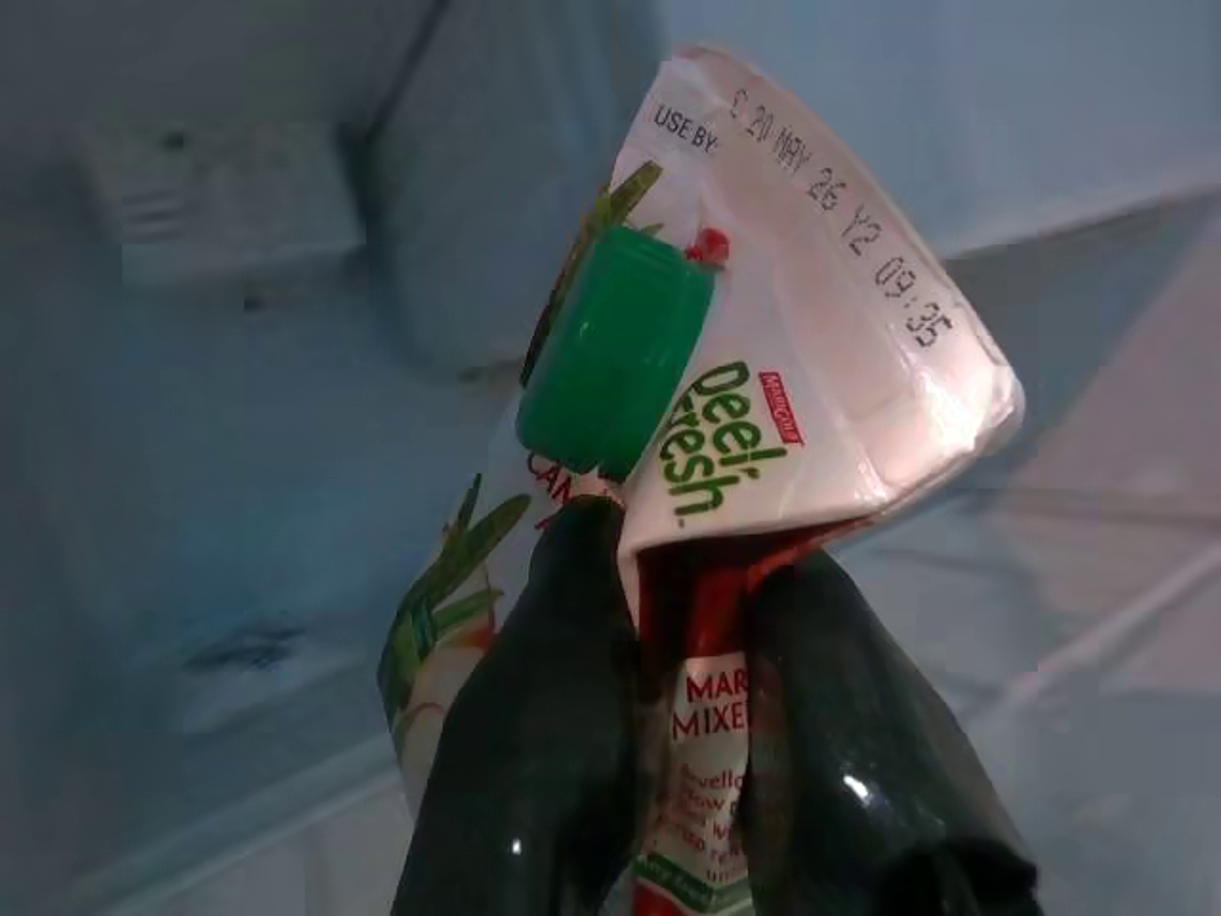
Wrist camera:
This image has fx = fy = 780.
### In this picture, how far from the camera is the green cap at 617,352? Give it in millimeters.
75

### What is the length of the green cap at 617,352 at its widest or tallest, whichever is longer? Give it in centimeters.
2.4

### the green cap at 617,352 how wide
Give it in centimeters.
1.4

